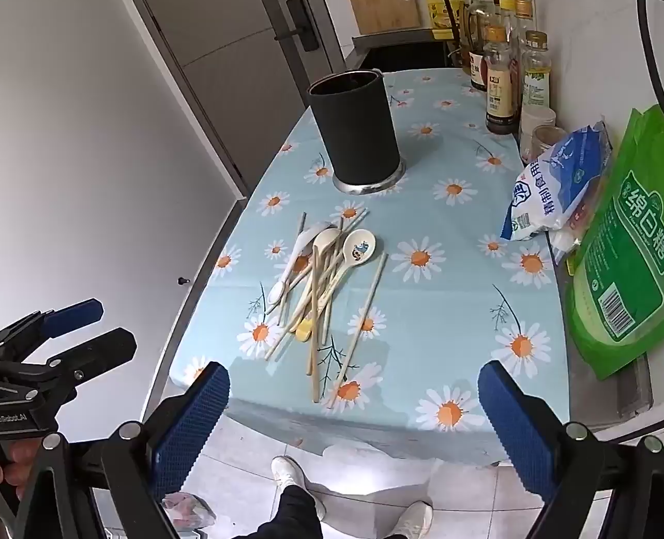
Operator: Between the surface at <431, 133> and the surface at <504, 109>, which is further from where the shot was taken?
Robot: The surface at <431, 133>
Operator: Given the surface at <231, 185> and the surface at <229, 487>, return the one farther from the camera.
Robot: The surface at <231, 185>
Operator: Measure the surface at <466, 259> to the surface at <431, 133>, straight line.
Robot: 29.9 centimeters
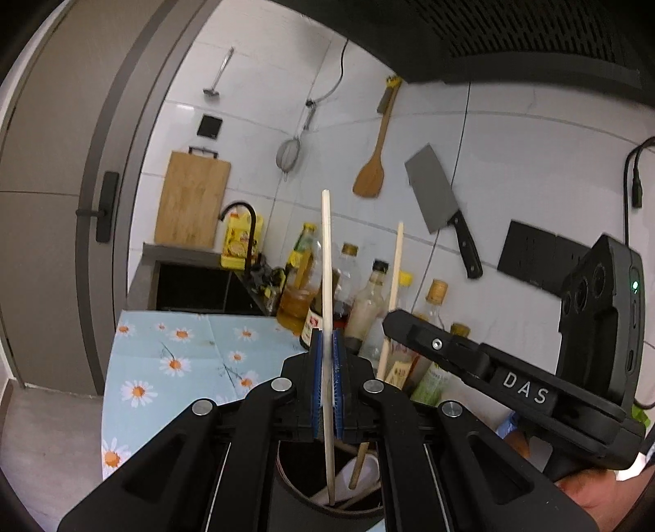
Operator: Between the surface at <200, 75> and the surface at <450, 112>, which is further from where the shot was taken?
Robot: The surface at <200, 75>
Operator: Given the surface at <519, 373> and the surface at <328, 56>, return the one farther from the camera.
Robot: The surface at <328, 56>
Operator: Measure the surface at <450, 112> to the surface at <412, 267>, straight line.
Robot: 35.7 centimeters
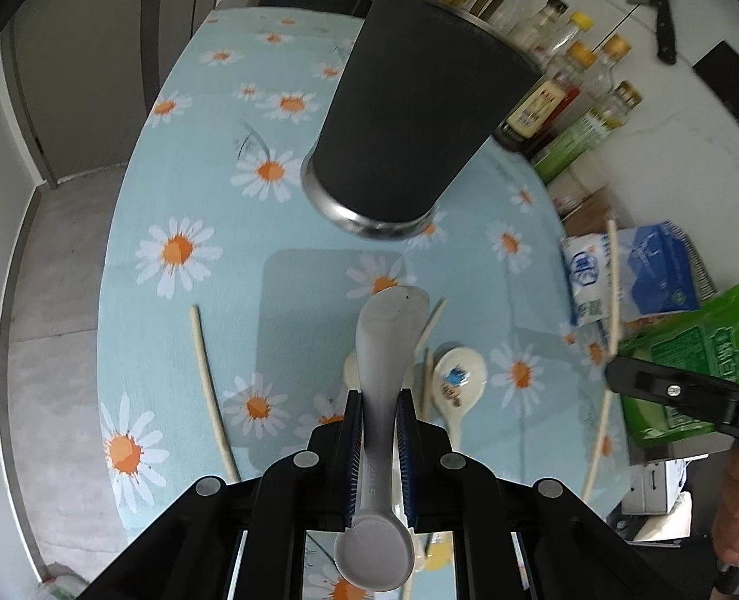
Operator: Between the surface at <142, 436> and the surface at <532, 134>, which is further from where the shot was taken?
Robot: The surface at <532, 134>
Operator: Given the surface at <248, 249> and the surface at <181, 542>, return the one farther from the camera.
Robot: The surface at <248, 249>
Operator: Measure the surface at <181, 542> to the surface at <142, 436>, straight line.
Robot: 12.6 centimeters
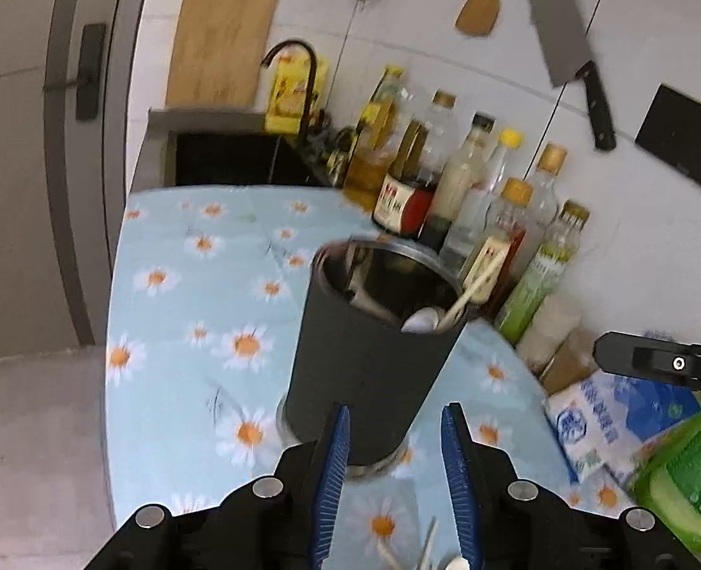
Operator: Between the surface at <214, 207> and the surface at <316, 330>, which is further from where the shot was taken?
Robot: The surface at <214, 207>
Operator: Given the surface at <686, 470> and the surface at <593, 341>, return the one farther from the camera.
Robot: The surface at <593, 341>
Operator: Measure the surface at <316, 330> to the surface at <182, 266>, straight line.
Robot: 31.2 centimeters
